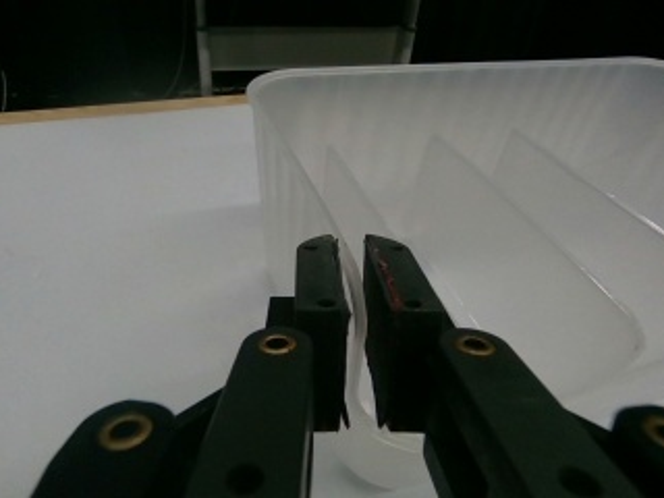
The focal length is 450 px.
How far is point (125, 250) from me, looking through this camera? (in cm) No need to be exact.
That's 23cm.

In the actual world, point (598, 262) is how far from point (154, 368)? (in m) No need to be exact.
That's roughly 0.19m.

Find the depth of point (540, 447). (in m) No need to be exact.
I'd estimate 0.05m.

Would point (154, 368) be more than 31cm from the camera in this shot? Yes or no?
No

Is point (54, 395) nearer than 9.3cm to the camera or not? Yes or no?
No

